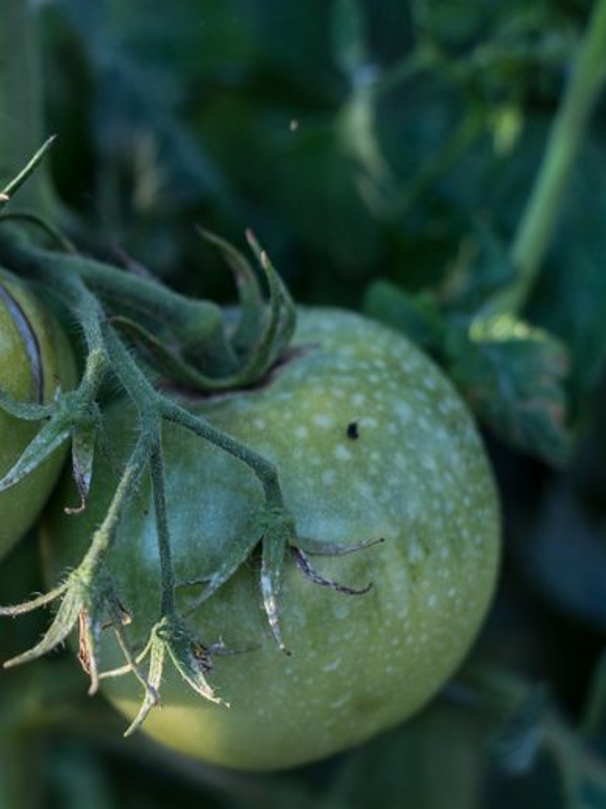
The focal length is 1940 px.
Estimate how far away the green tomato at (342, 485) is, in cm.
29.3
